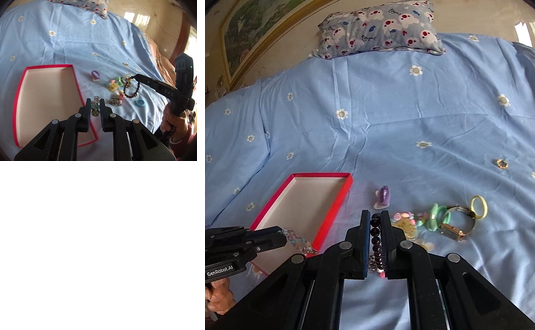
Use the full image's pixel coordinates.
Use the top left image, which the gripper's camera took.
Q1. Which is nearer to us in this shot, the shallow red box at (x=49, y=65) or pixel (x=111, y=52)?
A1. the shallow red box at (x=49, y=65)

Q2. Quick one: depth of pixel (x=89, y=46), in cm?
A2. 49.9 centimeters

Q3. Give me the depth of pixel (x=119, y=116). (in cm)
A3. 7.5 centimeters

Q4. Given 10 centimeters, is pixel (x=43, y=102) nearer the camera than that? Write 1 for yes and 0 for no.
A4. 0

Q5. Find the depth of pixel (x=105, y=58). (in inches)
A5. 18.0 inches

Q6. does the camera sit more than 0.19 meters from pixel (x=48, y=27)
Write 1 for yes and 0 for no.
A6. 1

